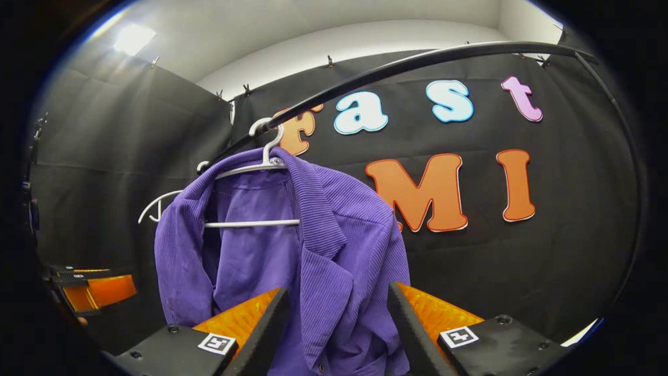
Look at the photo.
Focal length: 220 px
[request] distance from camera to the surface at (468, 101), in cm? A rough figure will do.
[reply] The surface at (468, 101) sits about 75 cm away.
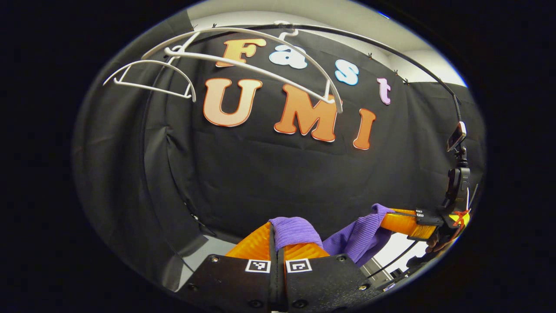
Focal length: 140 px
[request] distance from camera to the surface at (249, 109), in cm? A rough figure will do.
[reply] The surface at (249, 109) sits about 68 cm away.
